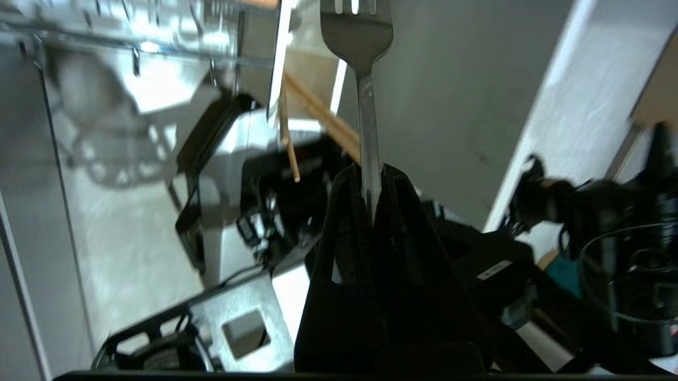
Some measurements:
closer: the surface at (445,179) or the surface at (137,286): surface at (445,179)
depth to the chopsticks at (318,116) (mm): 366
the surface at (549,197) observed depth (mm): 600
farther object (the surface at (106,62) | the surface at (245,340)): surface at (106,62)
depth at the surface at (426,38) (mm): 299
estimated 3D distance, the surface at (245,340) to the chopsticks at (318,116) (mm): 324
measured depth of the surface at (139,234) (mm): 957
